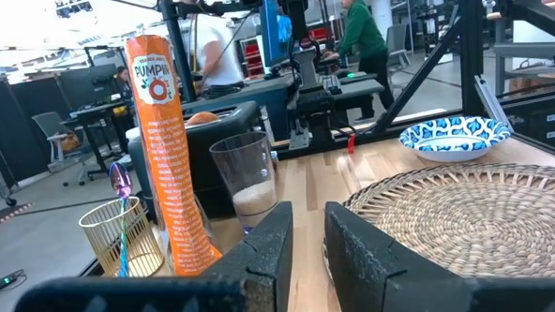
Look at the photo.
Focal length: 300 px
Distance (point 397,170, the bowl at 456,137): 6.7 inches
point 543,163 depth: 18.3 inches
the bowl at 456,137 camera depth: 24.5 inches
spatial distance point 530,181 to point 444,179: 4.2 inches
point 520,49 distance from lens: 104.0 inches
point 543,163 ↔ point 520,49 distance: 115.7 inches
point 213,76 distance to camera: 52.1 inches
point 421,245 distance from lens: 13.5 inches
